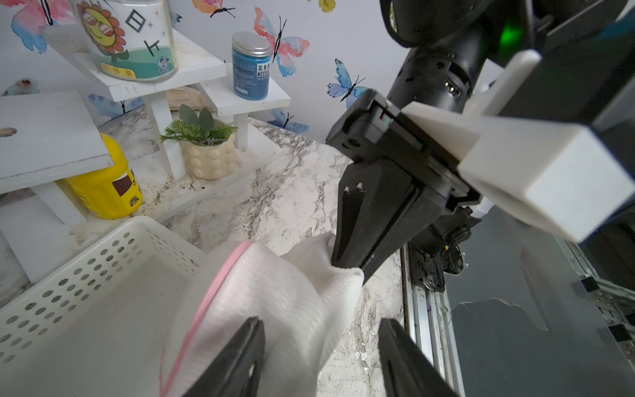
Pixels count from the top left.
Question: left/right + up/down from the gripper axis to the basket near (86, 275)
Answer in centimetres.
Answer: Left by 29.0 cm; down by 11.2 cm

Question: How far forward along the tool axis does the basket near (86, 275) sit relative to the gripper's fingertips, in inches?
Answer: About 5.7 in

